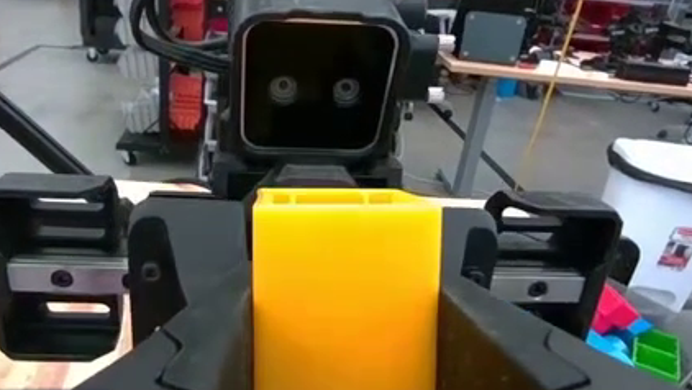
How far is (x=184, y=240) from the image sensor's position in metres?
0.13

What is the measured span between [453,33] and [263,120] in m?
2.24

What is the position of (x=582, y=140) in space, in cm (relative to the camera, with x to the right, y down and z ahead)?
(158.8, -37.4, 380.3)

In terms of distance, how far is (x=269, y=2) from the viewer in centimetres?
13.8

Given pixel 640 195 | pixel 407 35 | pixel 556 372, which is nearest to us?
pixel 556 372

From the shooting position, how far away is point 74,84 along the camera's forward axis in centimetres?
335.9

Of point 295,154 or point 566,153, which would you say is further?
point 566,153

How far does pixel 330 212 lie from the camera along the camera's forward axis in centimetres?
8.4

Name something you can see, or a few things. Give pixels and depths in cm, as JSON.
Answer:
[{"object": "block", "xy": [346, 287], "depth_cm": 8.6}]

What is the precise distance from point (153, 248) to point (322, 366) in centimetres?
6.3

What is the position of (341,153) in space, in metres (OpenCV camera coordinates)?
(-0.002, -0.013, 0.170)

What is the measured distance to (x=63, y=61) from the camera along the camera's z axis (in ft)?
12.43

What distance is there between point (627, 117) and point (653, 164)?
287.4cm

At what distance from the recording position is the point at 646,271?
204.7cm

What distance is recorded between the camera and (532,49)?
2438 mm

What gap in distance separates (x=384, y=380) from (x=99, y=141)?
9.319ft

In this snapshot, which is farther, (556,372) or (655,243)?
(655,243)

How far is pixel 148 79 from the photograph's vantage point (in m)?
2.64
